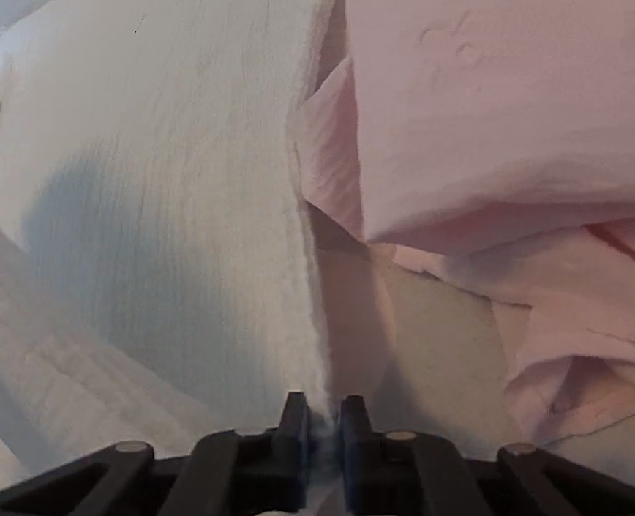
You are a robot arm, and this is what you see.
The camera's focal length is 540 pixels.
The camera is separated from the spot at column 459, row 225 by 0.135 m.
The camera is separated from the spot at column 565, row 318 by 0.129 m.
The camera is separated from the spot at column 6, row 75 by 0.470 m.
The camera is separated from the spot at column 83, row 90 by 0.360 m.
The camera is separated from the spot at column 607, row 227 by 0.127 m.
